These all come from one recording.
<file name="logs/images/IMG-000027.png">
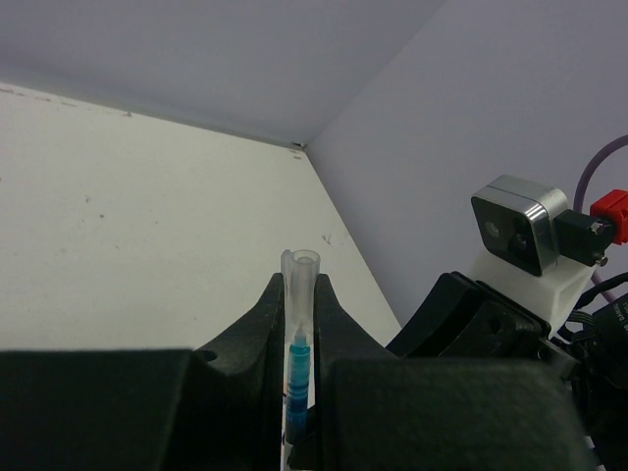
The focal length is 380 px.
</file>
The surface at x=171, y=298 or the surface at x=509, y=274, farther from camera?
The surface at x=171, y=298
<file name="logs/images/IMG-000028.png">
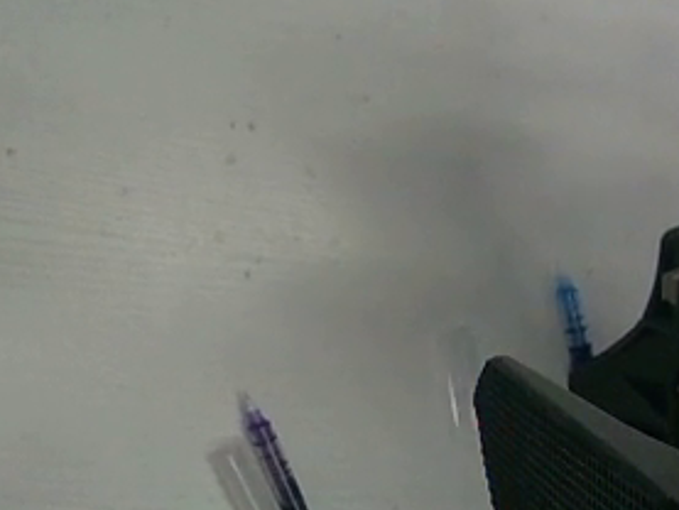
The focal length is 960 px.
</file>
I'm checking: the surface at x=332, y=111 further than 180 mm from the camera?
Yes
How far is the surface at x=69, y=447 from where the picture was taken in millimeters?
343 mm
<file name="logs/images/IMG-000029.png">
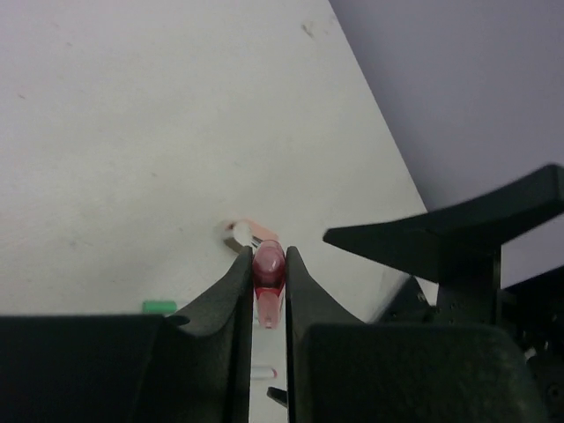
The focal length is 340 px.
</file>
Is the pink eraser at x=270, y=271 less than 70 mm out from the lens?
No
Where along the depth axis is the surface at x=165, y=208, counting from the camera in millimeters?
364 mm
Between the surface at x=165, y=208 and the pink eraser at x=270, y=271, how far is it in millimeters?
269 mm
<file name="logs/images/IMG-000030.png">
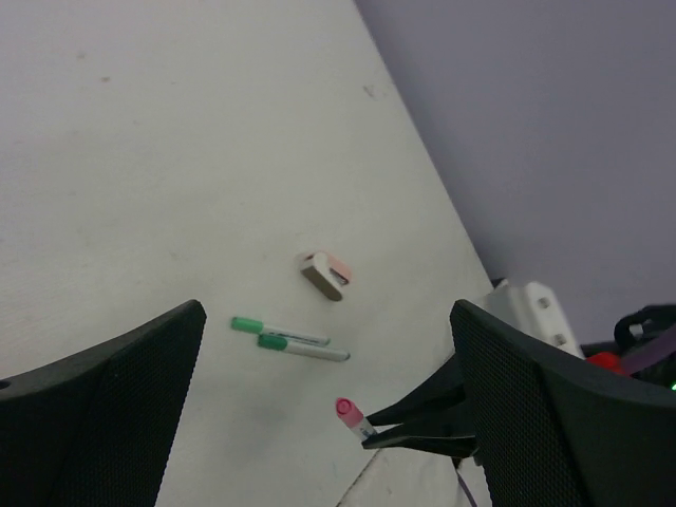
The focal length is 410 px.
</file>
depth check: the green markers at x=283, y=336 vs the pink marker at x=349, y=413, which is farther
The green markers
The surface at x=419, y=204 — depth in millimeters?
720 mm
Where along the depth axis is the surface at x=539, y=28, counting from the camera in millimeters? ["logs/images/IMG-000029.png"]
499 mm
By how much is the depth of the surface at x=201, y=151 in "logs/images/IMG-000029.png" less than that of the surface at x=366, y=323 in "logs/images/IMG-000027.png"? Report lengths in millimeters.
331 mm
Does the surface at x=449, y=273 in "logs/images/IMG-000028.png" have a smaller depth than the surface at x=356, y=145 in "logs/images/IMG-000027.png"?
Yes
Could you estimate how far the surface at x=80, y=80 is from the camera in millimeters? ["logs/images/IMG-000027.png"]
573 mm
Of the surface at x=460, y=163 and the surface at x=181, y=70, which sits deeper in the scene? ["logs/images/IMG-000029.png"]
The surface at x=460, y=163
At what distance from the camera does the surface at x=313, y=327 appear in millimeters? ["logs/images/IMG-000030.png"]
479 mm
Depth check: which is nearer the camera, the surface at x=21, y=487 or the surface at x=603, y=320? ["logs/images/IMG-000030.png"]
The surface at x=21, y=487
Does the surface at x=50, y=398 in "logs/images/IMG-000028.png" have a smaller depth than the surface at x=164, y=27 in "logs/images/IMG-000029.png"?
Yes
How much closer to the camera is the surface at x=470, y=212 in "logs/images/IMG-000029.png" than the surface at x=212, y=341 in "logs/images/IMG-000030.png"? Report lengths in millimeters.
217 mm
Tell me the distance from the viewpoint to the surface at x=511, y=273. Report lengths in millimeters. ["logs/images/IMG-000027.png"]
202 mm
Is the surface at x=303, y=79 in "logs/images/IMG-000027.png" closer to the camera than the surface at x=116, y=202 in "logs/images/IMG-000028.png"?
No
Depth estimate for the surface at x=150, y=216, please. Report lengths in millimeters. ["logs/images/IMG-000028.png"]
361 mm
